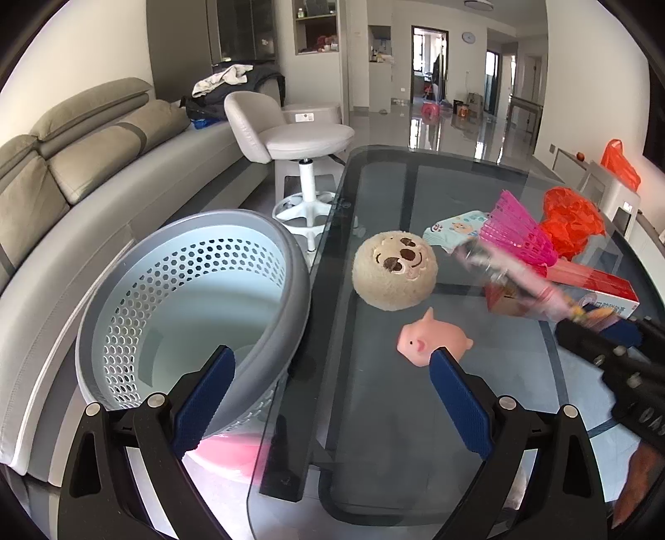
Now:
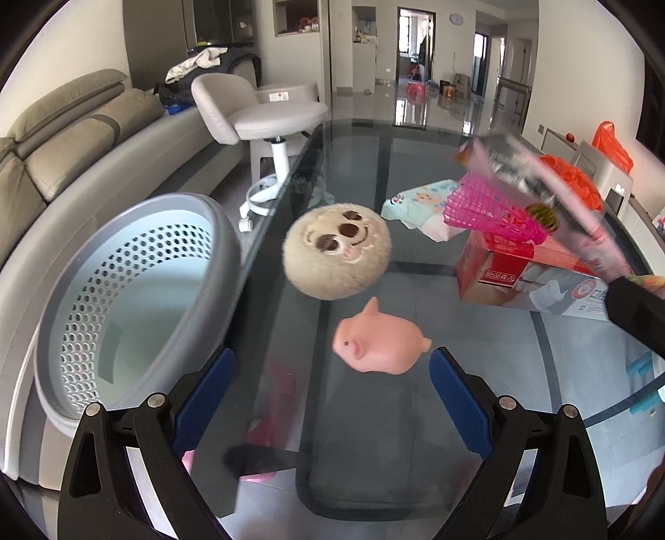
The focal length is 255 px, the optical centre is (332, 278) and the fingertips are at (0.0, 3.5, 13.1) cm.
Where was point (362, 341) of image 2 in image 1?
[425, 340]
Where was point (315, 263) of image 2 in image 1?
[385, 280]
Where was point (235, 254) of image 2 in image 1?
[305, 272]
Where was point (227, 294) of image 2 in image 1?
[305, 305]
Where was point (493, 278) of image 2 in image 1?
[515, 294]
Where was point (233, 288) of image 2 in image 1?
[308, 301]
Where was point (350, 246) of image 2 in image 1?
[411, 267]
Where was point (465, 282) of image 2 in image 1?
[493, 297]
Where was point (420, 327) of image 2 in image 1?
[464, 331]
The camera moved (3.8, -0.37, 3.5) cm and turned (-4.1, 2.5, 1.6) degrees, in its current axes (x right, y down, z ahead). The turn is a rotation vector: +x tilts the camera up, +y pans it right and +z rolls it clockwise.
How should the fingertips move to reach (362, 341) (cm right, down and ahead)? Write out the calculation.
Same point in image 1: (425, 340)
Lens distortion: too large to triangulate
Depth ≈ 12.5 cm
Right of the camera = (x − centre x) × depth / focal length = (362 − 332) × 12.5 / 255 = 1.5 cm
Down from the camera = (y − centre y) × depth / focal length = (341 − 278) × 12.5 / 255 = 3.1 cm
From the fingertips = (right, down, depth) − fingertips = (1.5, 3.1, 12.5) − (0.0, 3.5, 13.1) = (1.5, -0.4, -0.6) cm
Would the fingertips close on that exact spot? yes
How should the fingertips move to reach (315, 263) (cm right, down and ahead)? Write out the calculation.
Same point in image 1: (385, 280)
Lens distortion: small
Corrected for the turn = (385, 280) rotated by (4.1, -2.5, -1.6) degrees = (373, 260)
Shift in x = 373 − 315 = 58 px
Pixels from centre = 373 − 332 = 41 px
Depth = (focal length × move right − pixels from centre × move ahead) / shift = (255 × 3.8 − 41 × 3.5) / 58 = (969 − 143.5) / 58 = 825.5 / 58 = 14.2 cm
Right of the camera = (x − centre x) × depth / focal length = (315 − 332) × 14.2 / 255 = -0.9 cm
Down from the camera = (y − centre y) × depth / focal length = (263 − 278) × 14.2 / 255 = -0.8 cm
From the fingertips = (right, down, depth) − fingertips = (-0.9, -0.8, 14.2) − (0.0, 3.5, 13.1) = (-0.9, -4.3, 1.1) cm
Would the fingertips close on that exact spot? no
